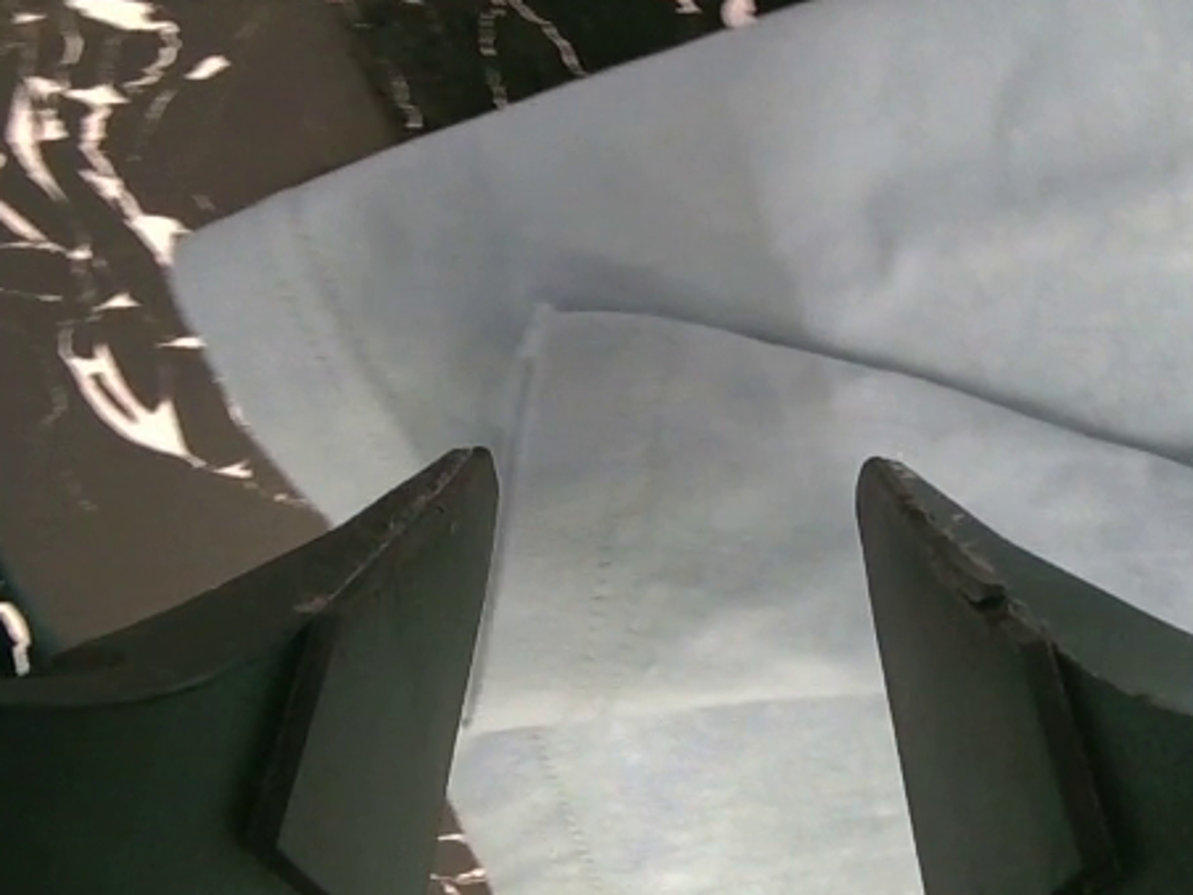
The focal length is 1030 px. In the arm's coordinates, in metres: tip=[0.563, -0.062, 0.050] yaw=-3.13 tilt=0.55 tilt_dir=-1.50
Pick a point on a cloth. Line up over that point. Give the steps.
Cloth: at (1154, 175)
Spot straight below the gripper: (682, 405)
Gap right in the picture ~ 0.074 m
Gap up in the picture ~ 0.041 m
Picture right, in the arm's axes = (cos(yaw), sin(yaw)) = (cos(-3.13), sin(-3.13)) = (-1.000, -0.012)
Picture up, in the arm's axes = (-sin(yaw), cos(yaw)) = (0.012, -1.000)
Move = gap right * picture right + gap up * picture up = 0.074 * (-1.000, -0.012) + 0.041 * (0.012, -1.000) = (-0.074, -0.042) m
New position = tip + move = (0.563, -0.062) + (-0.074, -0.042) = (0.489, -0.104) m
Distance to move = sqrt((-0.074)**2 + (-0.042)**2) = 0.085 m
Lined up before moving (within 0.02 m)? 0.085 >= 0.02, so no
